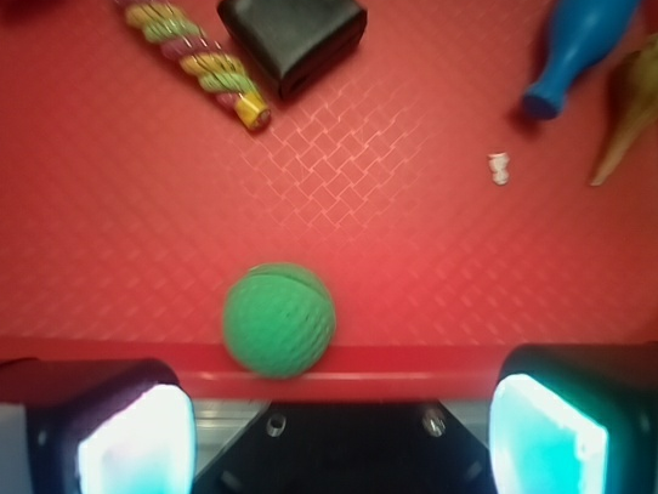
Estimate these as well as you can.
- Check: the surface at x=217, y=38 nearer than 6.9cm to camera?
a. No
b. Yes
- a
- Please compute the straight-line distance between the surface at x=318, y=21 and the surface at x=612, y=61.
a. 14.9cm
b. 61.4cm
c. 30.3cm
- a
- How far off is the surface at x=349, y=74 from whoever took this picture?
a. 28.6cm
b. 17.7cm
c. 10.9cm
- b
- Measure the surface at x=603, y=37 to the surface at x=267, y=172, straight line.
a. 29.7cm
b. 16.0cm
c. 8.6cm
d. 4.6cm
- b
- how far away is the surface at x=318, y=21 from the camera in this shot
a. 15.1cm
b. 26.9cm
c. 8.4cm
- a
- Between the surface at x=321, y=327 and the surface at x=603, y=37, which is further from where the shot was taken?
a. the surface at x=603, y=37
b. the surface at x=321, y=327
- a
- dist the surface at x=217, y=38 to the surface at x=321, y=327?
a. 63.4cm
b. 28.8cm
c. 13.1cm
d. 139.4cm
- c
